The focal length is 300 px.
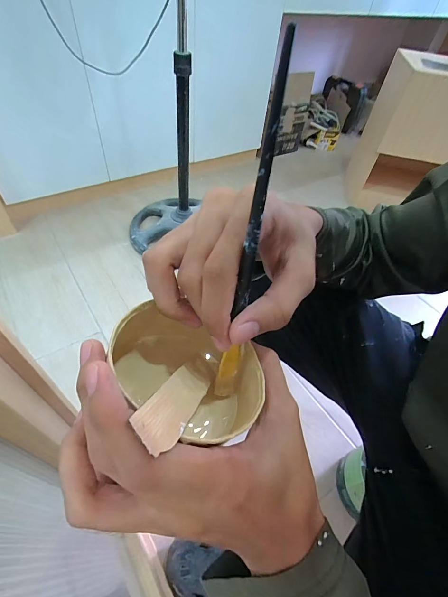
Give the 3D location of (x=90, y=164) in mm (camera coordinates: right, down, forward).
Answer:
(-520, -522, 1169)

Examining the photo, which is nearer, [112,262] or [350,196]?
[112,262]

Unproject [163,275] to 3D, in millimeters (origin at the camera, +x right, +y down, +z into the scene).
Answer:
(-33, -12, 162)

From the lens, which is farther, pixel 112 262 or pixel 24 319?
pixel 112 262

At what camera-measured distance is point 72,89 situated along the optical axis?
0.90 meters

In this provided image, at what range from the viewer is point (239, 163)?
1.44m

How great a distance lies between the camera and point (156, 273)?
0.16 meters

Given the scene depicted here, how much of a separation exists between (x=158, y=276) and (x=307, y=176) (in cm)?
156.5

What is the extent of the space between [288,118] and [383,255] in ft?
4.58

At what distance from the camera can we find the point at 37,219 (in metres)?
1.11

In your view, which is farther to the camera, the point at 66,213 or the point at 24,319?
the point at 66,213

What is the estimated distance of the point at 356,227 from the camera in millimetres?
346

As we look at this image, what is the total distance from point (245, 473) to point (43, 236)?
116.4cm

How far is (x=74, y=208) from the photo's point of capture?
1.16 m

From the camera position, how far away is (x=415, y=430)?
340mm

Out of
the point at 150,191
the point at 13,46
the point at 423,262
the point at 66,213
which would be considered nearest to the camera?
the point at 423,262

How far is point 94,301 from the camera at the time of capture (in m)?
0.91

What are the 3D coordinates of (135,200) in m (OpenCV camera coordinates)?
(-0.369, -0.411, 1.257)

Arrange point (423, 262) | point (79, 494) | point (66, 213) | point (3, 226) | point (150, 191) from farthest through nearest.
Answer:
point (150, 191)
point (66, 213)
point (3, 226)
point (423, 262)
point (79, 494)

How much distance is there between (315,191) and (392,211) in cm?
117.9

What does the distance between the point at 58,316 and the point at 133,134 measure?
2.228 feet

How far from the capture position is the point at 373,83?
189.6 centimetres

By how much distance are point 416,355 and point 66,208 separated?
3.967ft
